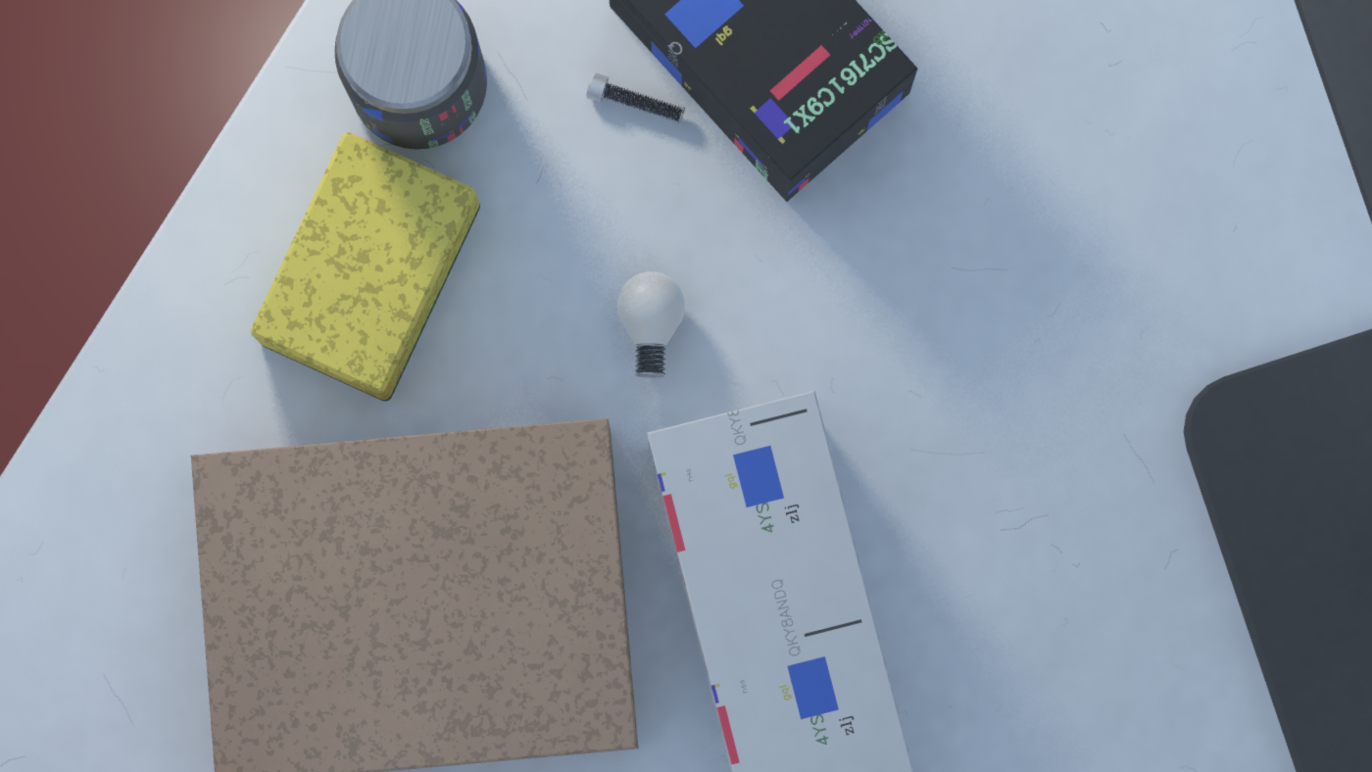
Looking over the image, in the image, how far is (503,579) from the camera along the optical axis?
1.573 meters

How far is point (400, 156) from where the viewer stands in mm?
1607

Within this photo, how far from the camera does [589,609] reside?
5.157 feet

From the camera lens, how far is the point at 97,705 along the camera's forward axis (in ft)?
5.309

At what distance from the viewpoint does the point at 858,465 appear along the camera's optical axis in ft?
5.346

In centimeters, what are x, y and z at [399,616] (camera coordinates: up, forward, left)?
(-10.0, 157.2, 12.4)

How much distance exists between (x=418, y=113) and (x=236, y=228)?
123 millimetres

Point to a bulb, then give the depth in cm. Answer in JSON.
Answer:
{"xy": [651, 317], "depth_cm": 160.8}

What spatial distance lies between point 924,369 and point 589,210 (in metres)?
0.168

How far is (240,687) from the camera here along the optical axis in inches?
61.75

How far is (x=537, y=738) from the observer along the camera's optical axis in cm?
156.6

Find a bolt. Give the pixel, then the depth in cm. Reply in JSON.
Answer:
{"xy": [631, 98], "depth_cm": 163.9}

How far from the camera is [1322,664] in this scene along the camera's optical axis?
161.0cm

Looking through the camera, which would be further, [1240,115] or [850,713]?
[1240,115]

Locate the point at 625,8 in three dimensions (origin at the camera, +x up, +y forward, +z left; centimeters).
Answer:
(16.8, 161.2, 2.7)

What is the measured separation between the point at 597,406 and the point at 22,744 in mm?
297

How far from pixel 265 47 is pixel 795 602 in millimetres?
998
